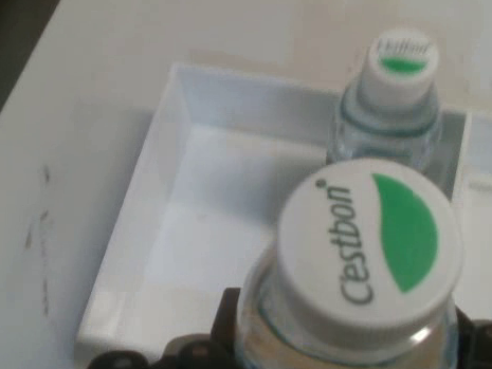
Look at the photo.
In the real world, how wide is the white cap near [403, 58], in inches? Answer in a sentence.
The span of the white cap near [403, 58] from edge to edge is 1.2 in.
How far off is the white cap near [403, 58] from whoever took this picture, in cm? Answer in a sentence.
Seen from the camera, the white cap near [403, 58] lies at a depth of 28.8 cm.
